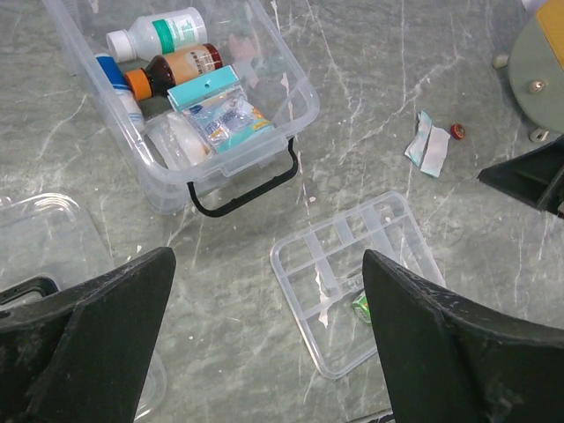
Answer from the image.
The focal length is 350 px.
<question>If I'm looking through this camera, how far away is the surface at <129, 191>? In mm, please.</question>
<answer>351 mm.</answer>
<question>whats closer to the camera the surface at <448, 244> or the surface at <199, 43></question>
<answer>The surface at <199, 43>.</answer>
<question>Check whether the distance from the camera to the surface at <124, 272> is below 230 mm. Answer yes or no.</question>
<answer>Yes.</answer>
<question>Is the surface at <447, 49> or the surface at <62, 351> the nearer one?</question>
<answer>The surface at <62, 351>.</answer>
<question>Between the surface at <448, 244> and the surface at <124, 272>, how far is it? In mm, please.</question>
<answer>479 mm.</answer>
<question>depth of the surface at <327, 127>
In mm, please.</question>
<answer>462 mm.</answer>
